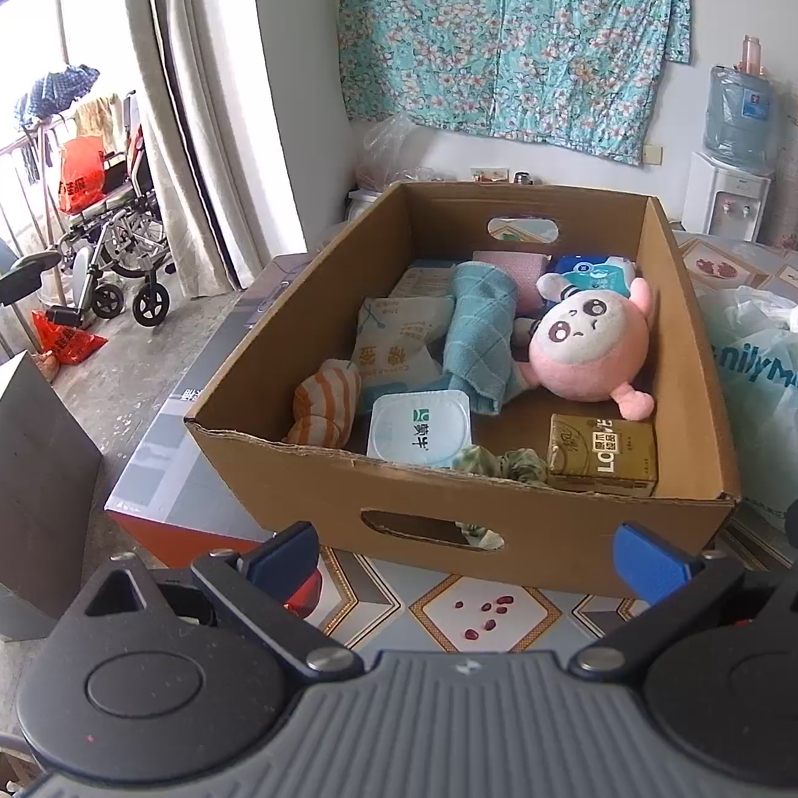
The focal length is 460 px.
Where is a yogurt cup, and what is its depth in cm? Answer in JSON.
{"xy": [418, 425], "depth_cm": 28.1}
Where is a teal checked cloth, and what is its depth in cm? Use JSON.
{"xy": [480, 331], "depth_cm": 35.6}
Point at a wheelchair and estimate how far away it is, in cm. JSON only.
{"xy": [112, 247], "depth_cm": 114.7}
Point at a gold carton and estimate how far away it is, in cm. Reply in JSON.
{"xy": [602, 453], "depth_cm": 29.8}
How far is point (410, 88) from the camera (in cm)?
144.7
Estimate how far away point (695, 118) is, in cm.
136.9
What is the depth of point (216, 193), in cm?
121.7
